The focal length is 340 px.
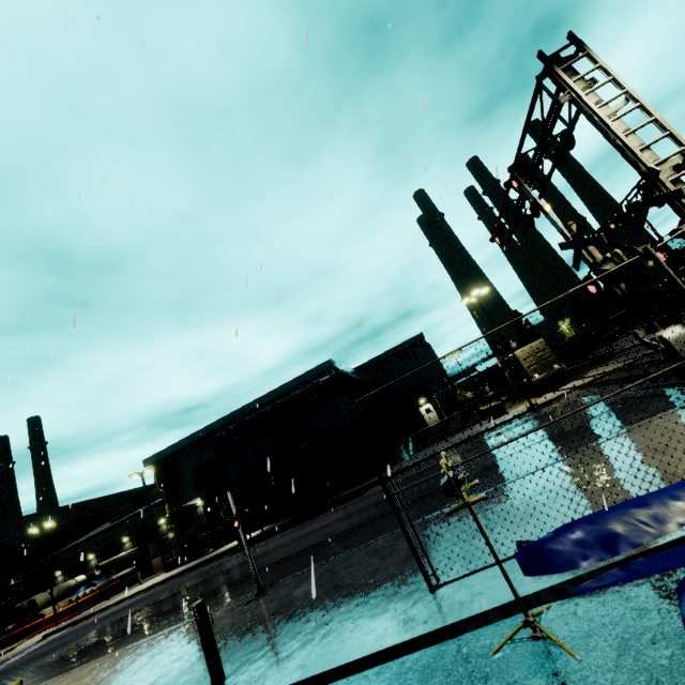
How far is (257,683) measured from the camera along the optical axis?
4.89 metres

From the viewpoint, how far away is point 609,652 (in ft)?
9.65

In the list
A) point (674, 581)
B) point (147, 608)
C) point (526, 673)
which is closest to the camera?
point (526, 673)

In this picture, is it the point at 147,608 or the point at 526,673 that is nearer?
the point at 526,673

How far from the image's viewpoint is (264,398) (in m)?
32.1

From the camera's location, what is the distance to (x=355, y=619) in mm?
5375

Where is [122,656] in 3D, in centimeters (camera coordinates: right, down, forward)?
(-638, 911, 994)

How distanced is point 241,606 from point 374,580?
492 cm

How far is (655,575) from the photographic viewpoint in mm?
3547

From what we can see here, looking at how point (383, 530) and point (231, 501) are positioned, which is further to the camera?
point (383, 530)

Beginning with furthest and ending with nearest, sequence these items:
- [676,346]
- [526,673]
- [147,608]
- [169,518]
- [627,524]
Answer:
[169,518] > [147,608] > [676,346] > [627,524] > [526,673]

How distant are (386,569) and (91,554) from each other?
57.4 metres

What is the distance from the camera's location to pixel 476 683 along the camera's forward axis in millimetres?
3281

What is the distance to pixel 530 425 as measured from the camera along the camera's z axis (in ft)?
58.5

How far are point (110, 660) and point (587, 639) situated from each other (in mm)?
13212

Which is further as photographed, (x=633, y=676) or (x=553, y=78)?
(x=553, y=78)

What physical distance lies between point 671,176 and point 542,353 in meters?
23.9

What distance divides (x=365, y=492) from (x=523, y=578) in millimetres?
20002

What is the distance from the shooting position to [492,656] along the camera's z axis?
138 inches

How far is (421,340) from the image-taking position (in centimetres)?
5953

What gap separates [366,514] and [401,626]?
11.4 meters

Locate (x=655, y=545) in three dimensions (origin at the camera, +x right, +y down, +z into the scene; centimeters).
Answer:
(343, 222, 375)

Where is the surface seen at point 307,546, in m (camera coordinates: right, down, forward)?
(-1.47, 8.60, 14.45)
